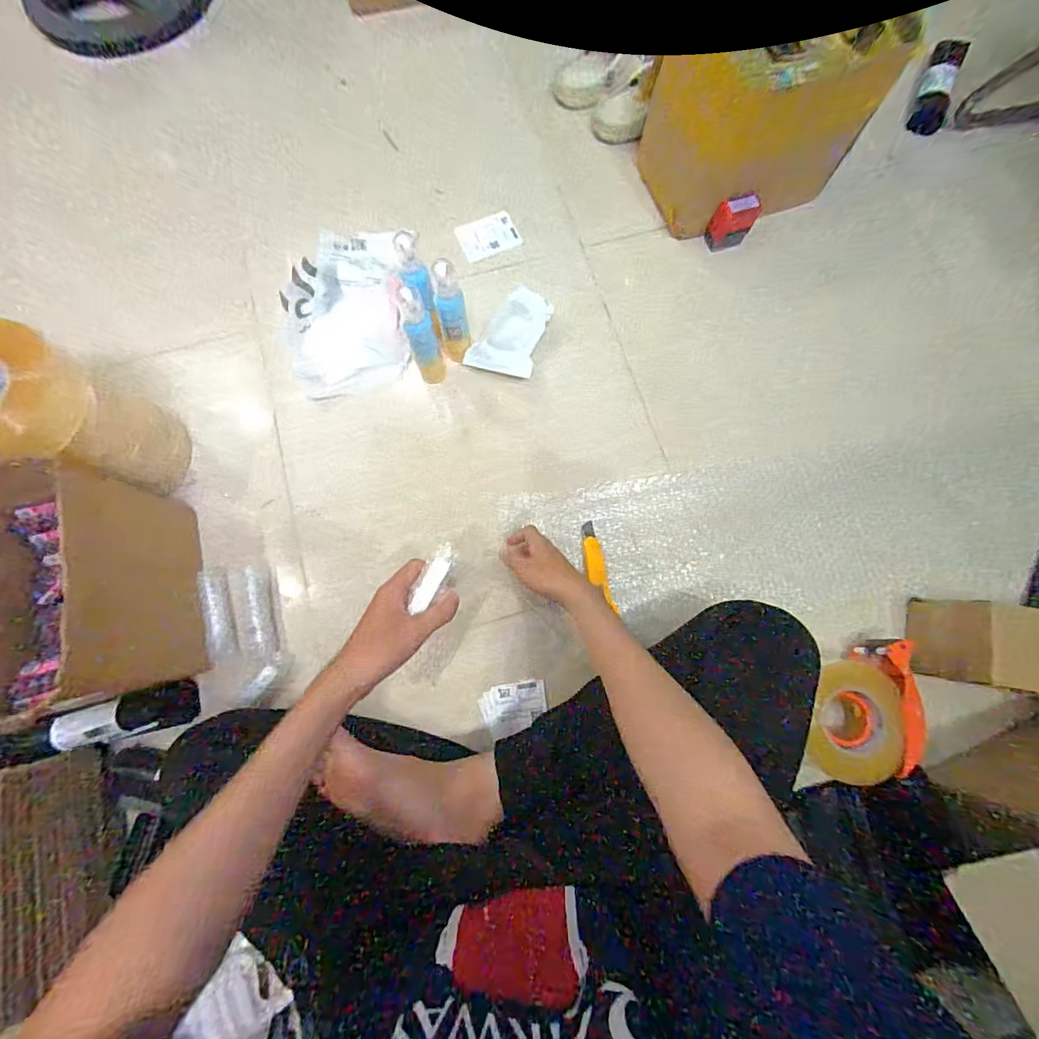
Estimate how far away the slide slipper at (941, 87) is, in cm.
92.0
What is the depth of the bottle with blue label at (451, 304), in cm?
71.0
